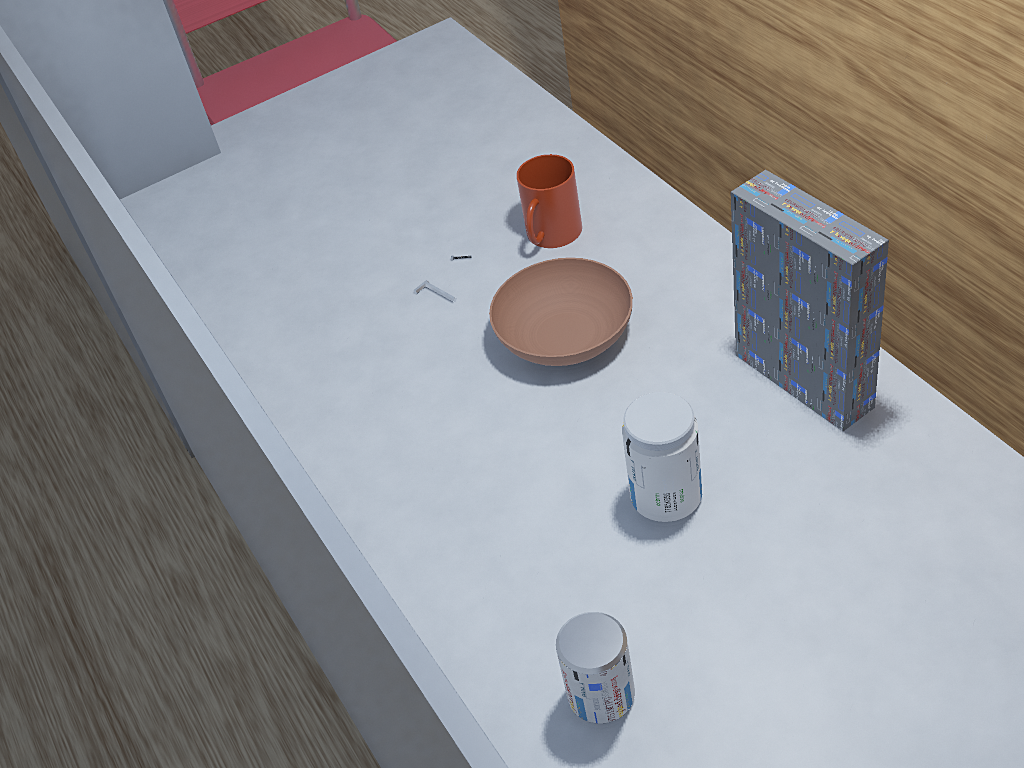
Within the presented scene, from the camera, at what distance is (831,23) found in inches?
72.26

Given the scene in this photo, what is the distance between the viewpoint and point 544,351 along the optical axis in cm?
175.6

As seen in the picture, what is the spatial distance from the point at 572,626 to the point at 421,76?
1288mm

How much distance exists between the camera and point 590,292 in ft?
5.921

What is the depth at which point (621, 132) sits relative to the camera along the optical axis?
2.588 meters

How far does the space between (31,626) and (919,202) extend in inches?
67.95

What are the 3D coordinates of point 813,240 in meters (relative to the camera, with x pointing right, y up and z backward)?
(0.338, 0.161, -1.423)

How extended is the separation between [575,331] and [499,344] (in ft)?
0.356

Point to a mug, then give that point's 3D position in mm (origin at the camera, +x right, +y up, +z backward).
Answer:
(549, 206), at (55, 259, -1855)

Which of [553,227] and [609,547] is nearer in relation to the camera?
[609,547]

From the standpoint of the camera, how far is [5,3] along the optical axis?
74.26 inches

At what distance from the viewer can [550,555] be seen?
1.522m

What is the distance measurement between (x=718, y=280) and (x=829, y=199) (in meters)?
0.363

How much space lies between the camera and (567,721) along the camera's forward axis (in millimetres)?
1367

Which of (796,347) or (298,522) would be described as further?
(796,347)

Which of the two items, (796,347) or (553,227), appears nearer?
(796,347)

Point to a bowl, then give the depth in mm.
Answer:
(561, 311), 1806 mm

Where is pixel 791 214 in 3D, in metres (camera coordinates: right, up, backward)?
(0.321, 0.195, -1.459)

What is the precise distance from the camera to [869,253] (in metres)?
1.396
